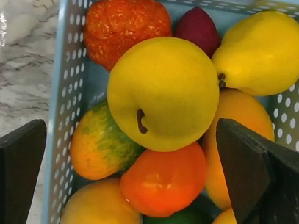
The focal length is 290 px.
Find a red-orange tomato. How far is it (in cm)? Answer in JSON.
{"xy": [164, 179], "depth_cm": 23.0}
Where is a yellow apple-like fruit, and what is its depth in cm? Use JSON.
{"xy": [163, 92], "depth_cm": 17.7}
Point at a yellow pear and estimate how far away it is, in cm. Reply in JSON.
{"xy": [264, 52], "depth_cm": 21.3}
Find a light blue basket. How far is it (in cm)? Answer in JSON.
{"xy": [64, 84], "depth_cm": 23.3}
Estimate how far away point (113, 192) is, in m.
0.276
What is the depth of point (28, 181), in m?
0.124
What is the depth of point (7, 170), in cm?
10.5
